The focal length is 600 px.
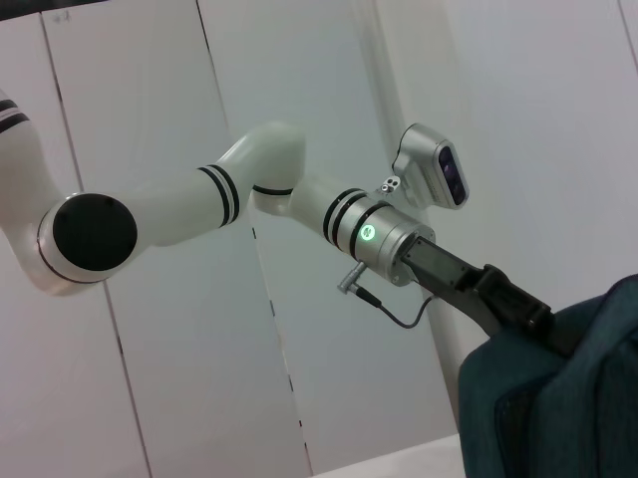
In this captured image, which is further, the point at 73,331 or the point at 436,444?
the point at 73,331

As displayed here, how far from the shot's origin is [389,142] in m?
1.62

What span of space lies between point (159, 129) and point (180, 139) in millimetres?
62

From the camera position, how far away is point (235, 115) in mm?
1658

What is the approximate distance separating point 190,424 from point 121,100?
88.9cm

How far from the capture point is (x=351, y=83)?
5.340ft

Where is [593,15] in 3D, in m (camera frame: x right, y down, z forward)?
(0.316, -0.266, 0.718)

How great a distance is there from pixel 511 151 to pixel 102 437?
1232 millimetres

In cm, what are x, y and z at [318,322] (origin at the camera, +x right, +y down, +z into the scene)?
(-2.0, 22.0, 162.5)

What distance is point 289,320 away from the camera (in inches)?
64.26

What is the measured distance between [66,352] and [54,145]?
0.54 metres

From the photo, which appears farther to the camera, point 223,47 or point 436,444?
point 223,47

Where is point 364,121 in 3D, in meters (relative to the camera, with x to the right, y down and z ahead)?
(0.103, -0.320, 1.619)

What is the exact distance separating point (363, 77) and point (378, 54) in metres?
0.07

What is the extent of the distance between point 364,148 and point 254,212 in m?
0.34

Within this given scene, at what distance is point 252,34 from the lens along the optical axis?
1661 mm

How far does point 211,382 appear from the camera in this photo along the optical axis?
161.0 centimetres

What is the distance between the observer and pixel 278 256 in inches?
64.47

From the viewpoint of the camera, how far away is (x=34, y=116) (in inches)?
63.64

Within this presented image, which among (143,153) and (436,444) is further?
(143,153)

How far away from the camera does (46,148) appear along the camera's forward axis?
5.293ft
